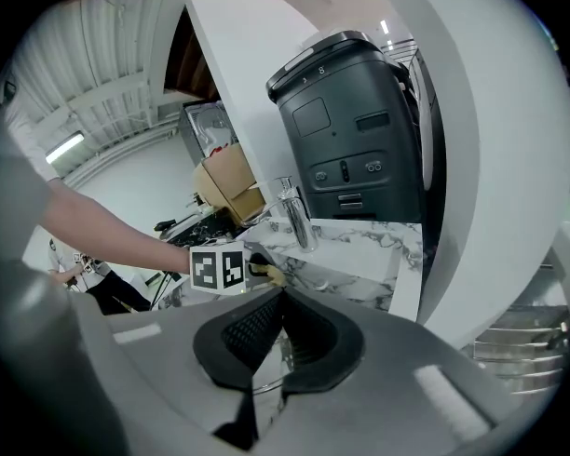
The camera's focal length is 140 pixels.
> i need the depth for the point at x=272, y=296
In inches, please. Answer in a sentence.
The distance from the camera to the point at x=272, y=296 is 3.6 in.
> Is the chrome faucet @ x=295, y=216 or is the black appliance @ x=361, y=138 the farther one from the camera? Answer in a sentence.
Out of the chrome faucet @ x=295, y=216 and the black appliance @ x=361, y=138, the one further from the camera is the black appliance.
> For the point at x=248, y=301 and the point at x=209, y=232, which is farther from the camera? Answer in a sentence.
Out of the point at x=248, y=301 and the point at x=209, y=232, the one further from the camera is the point at x=209, y=232.
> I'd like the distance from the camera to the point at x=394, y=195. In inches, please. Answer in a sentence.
Seen from the camera, the point at x=394, y=195 lies at a depth of 17.5 in.
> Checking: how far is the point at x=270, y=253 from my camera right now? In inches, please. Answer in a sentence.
In camera coordinates, the point at x=270, y=253 has a depth of 15.7 in.
